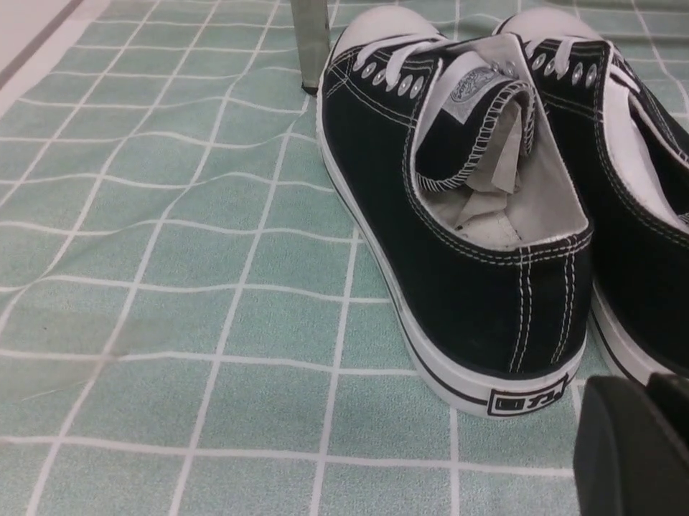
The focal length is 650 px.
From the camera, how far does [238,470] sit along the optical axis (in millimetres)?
238

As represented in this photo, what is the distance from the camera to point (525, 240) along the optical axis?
0.942 feet

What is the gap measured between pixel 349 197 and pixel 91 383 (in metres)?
0.142

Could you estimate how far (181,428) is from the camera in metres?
0.251

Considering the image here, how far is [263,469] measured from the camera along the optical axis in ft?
0.779

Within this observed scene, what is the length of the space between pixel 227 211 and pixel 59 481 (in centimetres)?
15.3

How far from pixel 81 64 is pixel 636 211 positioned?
395mm

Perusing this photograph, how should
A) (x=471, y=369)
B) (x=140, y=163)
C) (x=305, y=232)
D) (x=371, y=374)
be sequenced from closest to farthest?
(x=471, y=369) < (x=371, y=374) < (x=305, y=232) < (x=140, y=163)

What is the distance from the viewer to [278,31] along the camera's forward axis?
0.492m

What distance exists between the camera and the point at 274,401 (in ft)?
0.844

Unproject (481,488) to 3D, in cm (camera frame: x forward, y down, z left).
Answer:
(22.7, 8.2, -4.9)

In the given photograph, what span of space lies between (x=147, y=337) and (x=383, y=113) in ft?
0.465

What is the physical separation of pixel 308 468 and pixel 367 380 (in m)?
0.043

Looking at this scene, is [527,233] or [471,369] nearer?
[471,369]

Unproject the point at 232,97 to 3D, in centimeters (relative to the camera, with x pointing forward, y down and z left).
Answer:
(42.5, -10.3, 7.1)

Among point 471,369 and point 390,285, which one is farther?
point 390,285

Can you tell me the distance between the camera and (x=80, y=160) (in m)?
0.382

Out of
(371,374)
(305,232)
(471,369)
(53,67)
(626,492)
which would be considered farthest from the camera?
(53,67)

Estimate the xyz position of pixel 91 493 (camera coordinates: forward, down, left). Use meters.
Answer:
(0.234, 0.083, 0.089)

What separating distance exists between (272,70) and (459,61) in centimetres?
19.5

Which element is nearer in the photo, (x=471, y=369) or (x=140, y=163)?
(x=471, y=369)

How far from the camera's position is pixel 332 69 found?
1.185ft

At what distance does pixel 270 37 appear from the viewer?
1.590 ft
